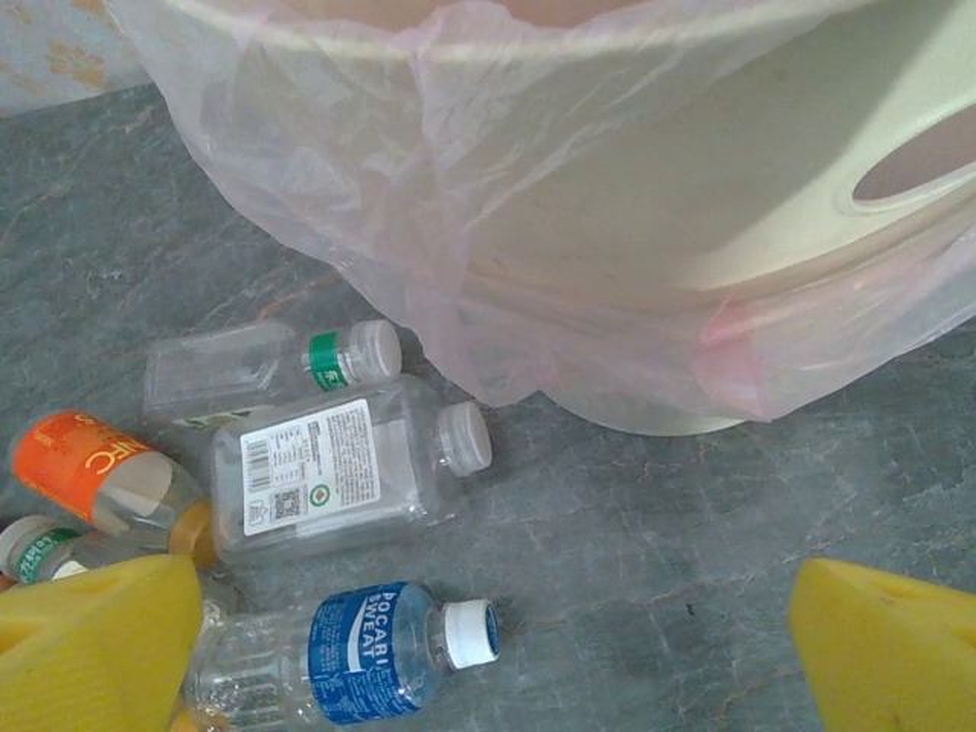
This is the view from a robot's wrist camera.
Q1. Suppose the picture is spun 180°: on which side of the blue-labelled bottle at pixel 368,654 does the gold cap at pixel 191,537 land, right or left?
A. left
B. right
A1. B

Q2. If the robot must leave behind whichever item appears nearer the bottom of the photo, which of the blue-labelled bottle at pixel 368,654 or the gold cap at pixel 191,537 does it take?
A. the blue-labelled bottle
B. the gold cap
A2. B

Q3. Is pulling the blue-labelled bottle at pixel 368,654 to the left in the photo a way to move it away from the gold cap at pixel 191,537?
A. no
B. yes
A3. A

Q4. Using the usual image convention with the origin at the top-left corner, which has a greater row index: the blue-labelled bottle at pixel 368,654 or the gold cap at pixel 191,537?
A. the gold cap
B. the blue-labelled bottle
A4. B

